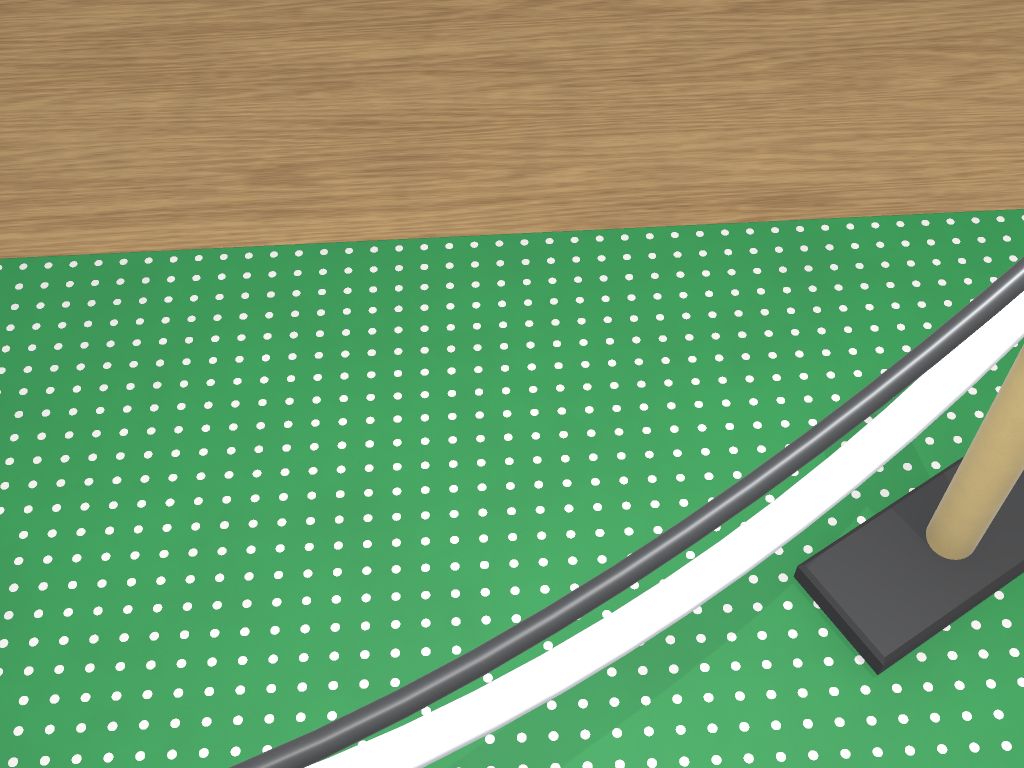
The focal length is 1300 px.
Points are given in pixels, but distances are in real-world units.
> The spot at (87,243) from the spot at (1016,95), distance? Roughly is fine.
1.20 meters
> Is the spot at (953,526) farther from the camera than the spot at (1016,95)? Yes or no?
no
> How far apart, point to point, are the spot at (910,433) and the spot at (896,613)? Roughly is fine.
0.17 meters
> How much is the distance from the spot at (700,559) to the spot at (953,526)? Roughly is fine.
0.19 meters
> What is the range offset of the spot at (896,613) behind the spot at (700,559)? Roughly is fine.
0.14 meters
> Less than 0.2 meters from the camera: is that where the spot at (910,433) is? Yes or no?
no
